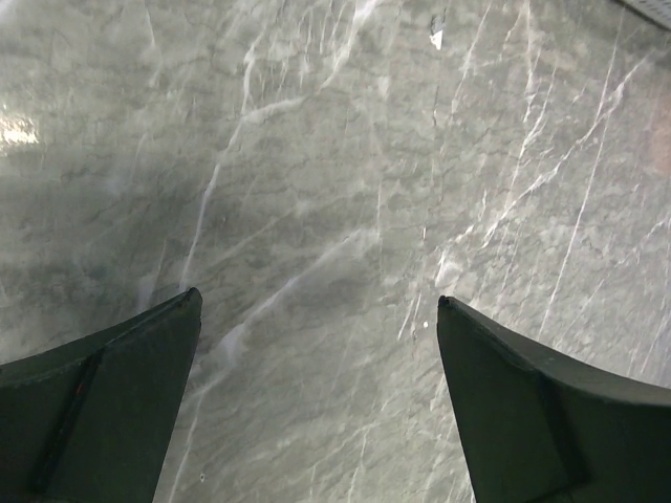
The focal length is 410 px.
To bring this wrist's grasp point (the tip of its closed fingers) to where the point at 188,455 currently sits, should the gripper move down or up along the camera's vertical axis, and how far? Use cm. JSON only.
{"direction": "down", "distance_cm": 6.7}

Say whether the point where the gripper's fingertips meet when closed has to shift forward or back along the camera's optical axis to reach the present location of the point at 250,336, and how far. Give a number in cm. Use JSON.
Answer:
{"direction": "forward", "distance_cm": 3.0}

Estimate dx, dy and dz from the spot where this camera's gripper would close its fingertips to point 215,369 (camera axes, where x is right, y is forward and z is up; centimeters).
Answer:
(-4.4, 2.3, -3.1)

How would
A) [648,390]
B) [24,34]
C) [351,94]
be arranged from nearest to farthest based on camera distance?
[648,390], [24,34], [351,94]

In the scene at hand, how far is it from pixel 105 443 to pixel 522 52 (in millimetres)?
298

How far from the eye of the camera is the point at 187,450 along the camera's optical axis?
170 mm

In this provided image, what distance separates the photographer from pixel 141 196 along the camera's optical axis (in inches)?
5.75

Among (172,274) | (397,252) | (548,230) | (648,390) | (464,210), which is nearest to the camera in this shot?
(648,390)

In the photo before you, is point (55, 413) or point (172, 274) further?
point (172, 274)

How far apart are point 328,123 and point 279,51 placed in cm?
3.6

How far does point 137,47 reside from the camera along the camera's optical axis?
138 mm

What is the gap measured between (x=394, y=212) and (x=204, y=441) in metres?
0.142

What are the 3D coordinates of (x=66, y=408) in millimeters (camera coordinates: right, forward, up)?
(-50, 76, -29)

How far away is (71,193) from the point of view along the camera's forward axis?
134 mm

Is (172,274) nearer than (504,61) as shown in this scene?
Yes

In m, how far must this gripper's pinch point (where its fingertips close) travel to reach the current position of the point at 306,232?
0.048

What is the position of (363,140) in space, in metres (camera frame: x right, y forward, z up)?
(0.014, 0.199, 0.055)

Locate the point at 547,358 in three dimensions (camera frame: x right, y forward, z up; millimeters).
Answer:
(46, 88, -23)

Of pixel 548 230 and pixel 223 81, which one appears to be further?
pixel 548 230

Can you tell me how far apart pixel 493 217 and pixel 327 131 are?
0.459 ft

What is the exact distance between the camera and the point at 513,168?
0.275 metres

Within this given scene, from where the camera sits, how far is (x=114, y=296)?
146mm

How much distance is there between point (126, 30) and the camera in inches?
5.35

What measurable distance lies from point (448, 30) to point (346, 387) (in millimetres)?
200

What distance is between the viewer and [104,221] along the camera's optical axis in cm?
14.0

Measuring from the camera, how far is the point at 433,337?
0.826 feet

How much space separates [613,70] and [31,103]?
1.325 ft
